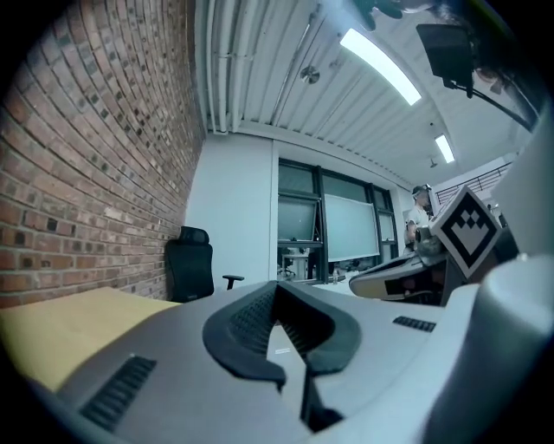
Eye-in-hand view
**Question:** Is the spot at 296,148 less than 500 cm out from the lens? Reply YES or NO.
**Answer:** YES

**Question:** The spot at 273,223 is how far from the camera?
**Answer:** Close to 166 cm.

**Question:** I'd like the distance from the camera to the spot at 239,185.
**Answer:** Somewhere near 164 cm.

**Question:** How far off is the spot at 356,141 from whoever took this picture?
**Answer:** Estimated at 205 cm.

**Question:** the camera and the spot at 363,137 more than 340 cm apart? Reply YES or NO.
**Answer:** NO

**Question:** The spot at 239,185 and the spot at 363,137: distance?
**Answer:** Looks like 238 cm.

